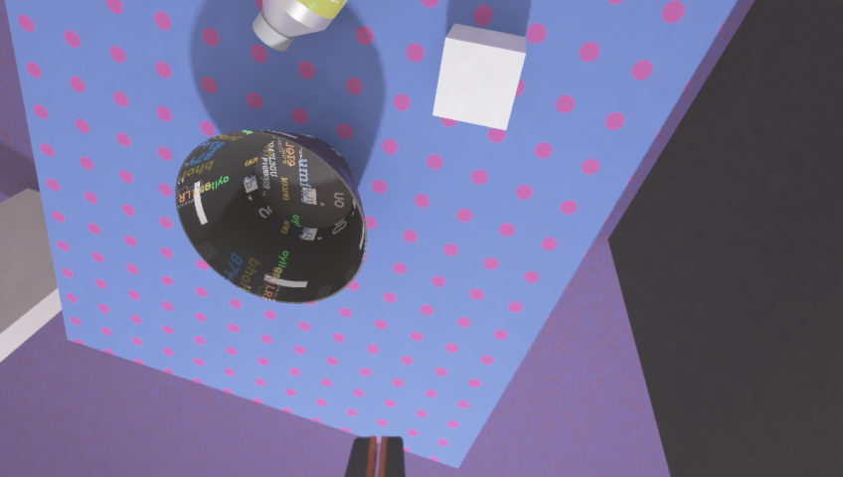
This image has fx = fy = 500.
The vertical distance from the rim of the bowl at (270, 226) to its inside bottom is 7.9 centimetres.
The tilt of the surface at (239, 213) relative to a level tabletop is 67°.
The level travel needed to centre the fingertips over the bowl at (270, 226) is 20.1 centimetres.
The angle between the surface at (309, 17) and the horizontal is 41°.
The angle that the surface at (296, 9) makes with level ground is 20°.
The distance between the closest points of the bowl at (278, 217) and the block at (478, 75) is 8.4 centimetres.
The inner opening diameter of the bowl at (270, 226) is 16.4 centimetres.
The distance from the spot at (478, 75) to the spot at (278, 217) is 26.1 centimetres.
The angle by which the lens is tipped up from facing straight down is 34°.
